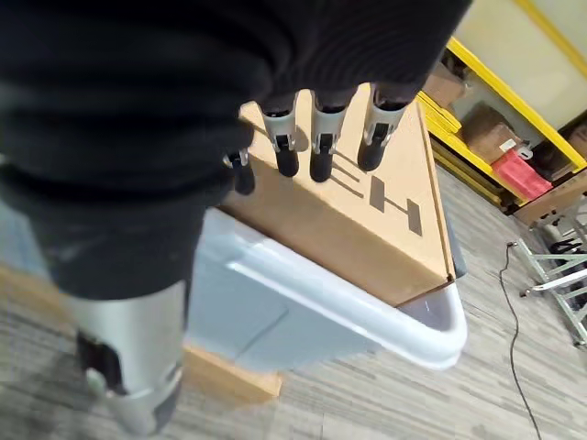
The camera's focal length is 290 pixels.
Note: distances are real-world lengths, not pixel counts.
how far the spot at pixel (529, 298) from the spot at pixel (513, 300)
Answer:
Just about 136 mm.
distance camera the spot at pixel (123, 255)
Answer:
It's roughly 64 mm from the lens.
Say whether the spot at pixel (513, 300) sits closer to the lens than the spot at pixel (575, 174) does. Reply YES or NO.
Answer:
YES
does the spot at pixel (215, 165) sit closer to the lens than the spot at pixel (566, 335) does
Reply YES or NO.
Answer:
YES
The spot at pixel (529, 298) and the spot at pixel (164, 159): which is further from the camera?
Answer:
Probably the spot at pixel (529, 298).
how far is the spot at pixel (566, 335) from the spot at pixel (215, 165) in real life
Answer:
The distance is about 1661 mm.
